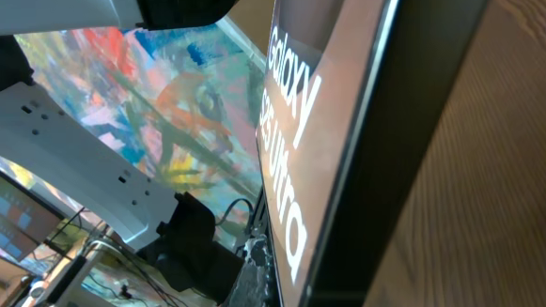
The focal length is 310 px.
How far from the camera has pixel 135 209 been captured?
319mm

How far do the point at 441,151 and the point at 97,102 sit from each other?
1191 millimetres

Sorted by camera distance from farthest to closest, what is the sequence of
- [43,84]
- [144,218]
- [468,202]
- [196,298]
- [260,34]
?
[43,84], [260,34], [196,298], [144,218], [468,202]

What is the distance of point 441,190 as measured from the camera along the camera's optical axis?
32.0 cm

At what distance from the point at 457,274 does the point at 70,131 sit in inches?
14.88

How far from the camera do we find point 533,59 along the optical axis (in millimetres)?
345

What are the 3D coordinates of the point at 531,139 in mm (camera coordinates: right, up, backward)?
(244, 13, -284)

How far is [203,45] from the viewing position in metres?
0.866

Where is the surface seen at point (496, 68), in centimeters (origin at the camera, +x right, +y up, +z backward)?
(28.2, 10.8, -37.8)

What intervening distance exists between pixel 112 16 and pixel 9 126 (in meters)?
0.163

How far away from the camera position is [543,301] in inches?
8.10

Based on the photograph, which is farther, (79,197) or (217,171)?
(217,171)

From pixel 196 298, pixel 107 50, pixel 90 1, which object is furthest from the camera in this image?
pixel 107 50

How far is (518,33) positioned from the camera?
1.282ft

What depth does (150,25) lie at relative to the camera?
179mm

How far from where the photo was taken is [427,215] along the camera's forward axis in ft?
1.024

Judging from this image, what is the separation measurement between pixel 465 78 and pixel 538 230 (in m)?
0.243

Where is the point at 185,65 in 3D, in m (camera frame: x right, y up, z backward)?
(-0.267, 0.271, -0.927)

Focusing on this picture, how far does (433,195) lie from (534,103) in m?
0.137

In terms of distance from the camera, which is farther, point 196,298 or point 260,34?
point 260,34

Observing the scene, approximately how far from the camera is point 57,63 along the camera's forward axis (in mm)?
1062

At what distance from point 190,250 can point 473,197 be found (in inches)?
11.81
